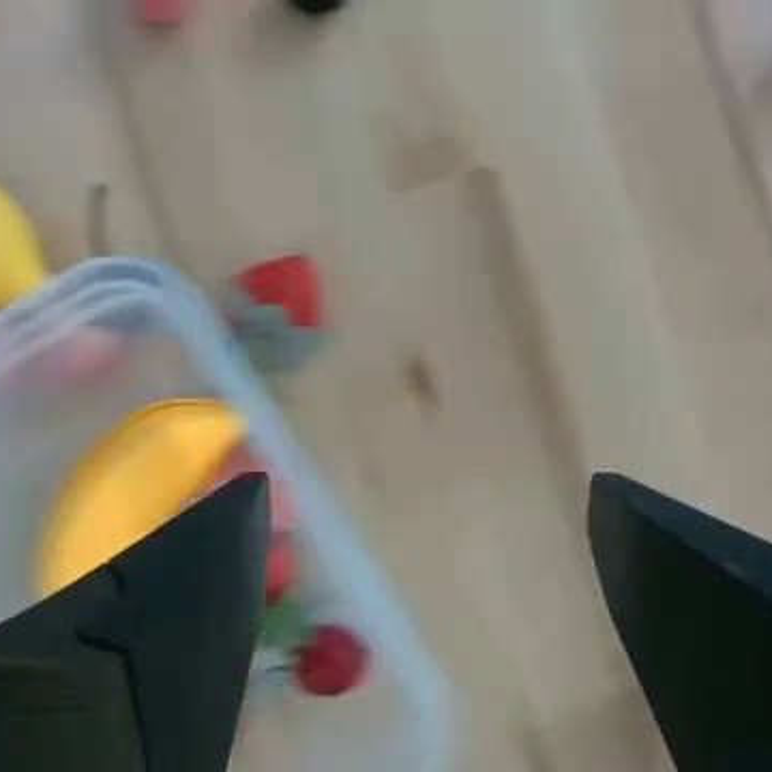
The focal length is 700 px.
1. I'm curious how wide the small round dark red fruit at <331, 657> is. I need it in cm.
~2.7 cm
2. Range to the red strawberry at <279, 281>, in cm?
~22.4 cm
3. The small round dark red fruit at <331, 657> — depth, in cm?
~24.8 cm
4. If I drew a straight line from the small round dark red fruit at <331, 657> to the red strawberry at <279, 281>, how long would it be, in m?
~0.133 m
